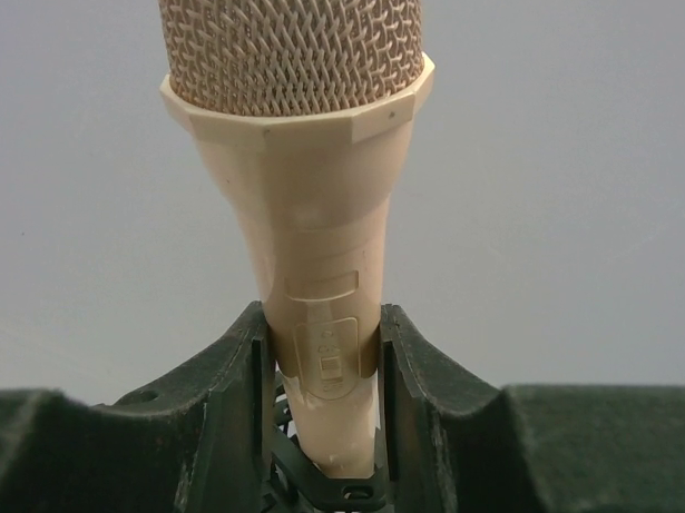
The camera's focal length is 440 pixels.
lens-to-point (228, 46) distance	6.6 cm.
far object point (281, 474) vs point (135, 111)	Point (135, 111).
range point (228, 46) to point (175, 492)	6.5 cm.
